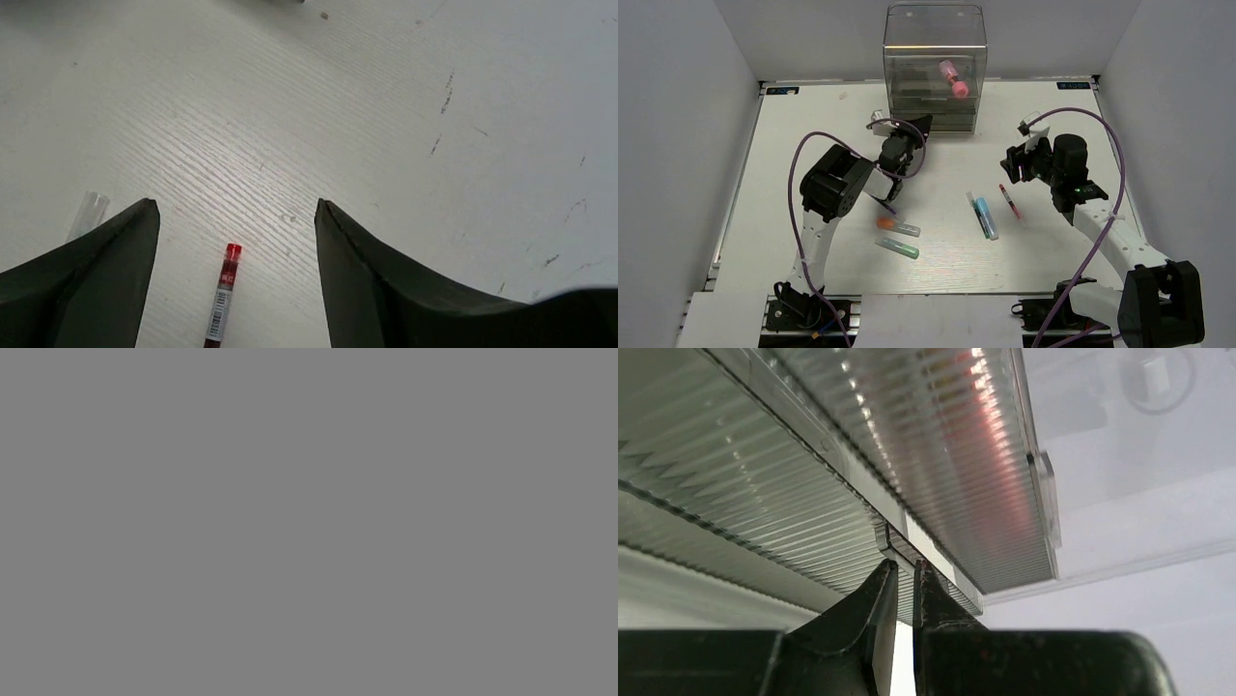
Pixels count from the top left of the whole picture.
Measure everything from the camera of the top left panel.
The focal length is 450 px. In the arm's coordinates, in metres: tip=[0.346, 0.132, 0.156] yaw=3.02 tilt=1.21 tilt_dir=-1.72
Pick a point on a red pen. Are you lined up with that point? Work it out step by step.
Red pen: at (216, 331)
Spot straight below the gripper: (232, 257)
Error right in the image ≈ -0.010 m
Error up in the image ≈ -0.045 m
Image right, in the arm's axes = (cos(yaw), sin(yaw)) = (cos(3.02), sin(3.02)) = (-0.993, 0.121)
Image up, in the arm's axes = (-sin(yaw), cos(yaw)) = (-0.121, -0.993)
Move = error right × image right + error up × image up = -0.010 × (-0.993, 0.121) + (-0.045) × (-0.121, -0.993) = (0.015, 0.043) m
New position = tip + move = (0.346, 0.132) + (0.015, 0.043) = (0.361, 0.175) m
Length of the move = √(0.015² + 0.043²) = 0.046 m
Lined up (within 0.02 m)? 0.046 ≥ 0.02, so no
